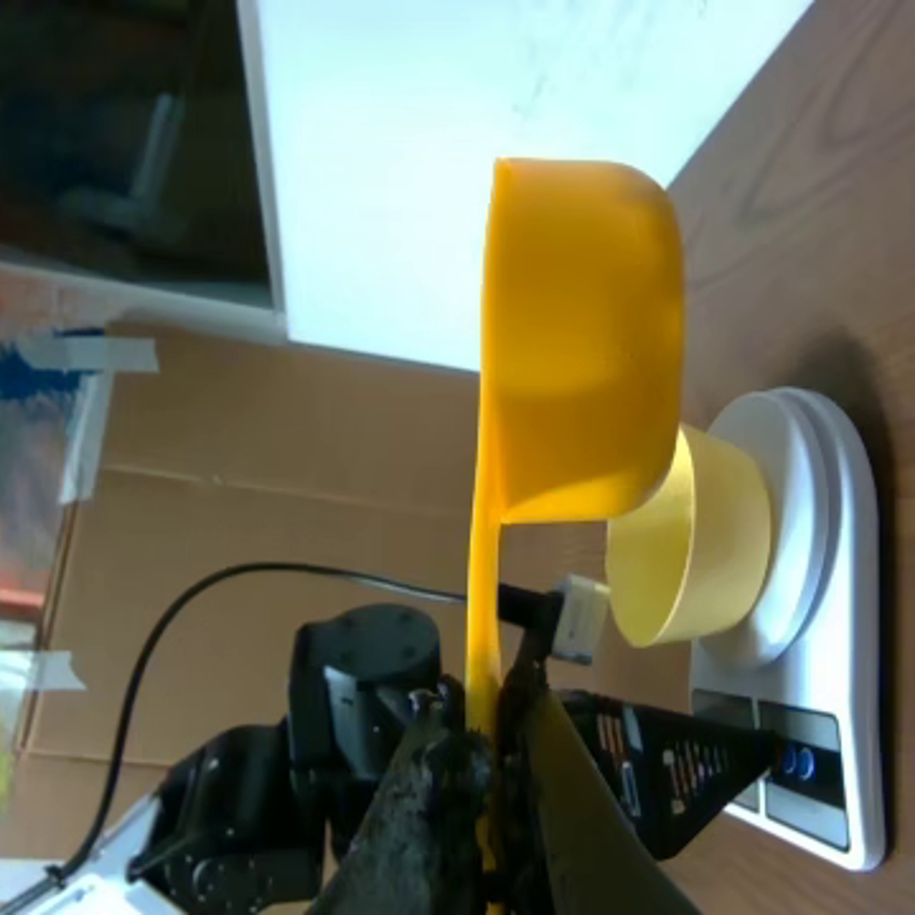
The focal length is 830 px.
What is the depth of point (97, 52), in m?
1.232
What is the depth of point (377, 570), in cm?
117.5
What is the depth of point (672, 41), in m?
0.558
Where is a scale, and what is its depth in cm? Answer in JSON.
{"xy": [784, 672], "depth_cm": 38.9}
